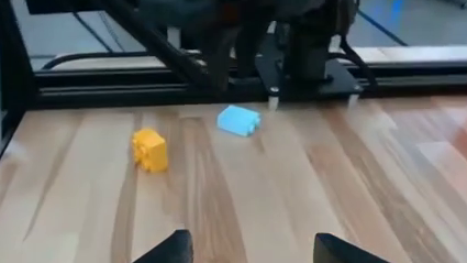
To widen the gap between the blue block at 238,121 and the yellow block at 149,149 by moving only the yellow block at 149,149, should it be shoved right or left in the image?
Left.

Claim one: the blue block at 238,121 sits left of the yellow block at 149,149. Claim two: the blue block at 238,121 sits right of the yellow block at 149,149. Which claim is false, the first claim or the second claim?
The first claim.

